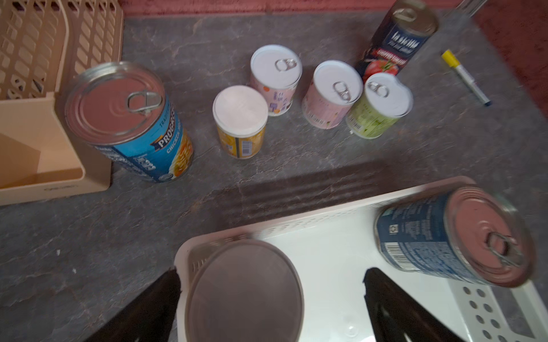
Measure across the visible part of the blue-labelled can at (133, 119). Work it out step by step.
Real span ≈ 8.3 cm
Edge pixels: (108, 157), (160, 80)
Apparent span = √((160 - 108)² + (157 - 80)²) = 93 px
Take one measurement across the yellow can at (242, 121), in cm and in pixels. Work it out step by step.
Real span ≈ 6.2 cm
Edge pixels: (217, 128), (268, 115)
Apparent span = √((268 - 217)² + (128 - 115)²) = 53 px
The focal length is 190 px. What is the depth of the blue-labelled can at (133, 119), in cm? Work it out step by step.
Depth = focal length × real span / apparent span = 190 × 8.3 / 93 = 17.0 cm
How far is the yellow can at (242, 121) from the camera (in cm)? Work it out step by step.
Depth = focal length × real span / apparent span = 190 × 6.2 / 53 = 22.2 cm
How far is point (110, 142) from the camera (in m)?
0.164
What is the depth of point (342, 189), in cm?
29.5
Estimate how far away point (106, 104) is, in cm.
17.5
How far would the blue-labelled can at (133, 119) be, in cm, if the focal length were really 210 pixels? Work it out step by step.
Depth = focal length × real span / apparent span = 210 × 8.3 / 93 = 18.7 cm
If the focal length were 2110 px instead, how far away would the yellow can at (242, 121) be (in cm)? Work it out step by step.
Depth = focal length × real span / apparent span = 2110 × 6.2 / 53 = 246.8 cm
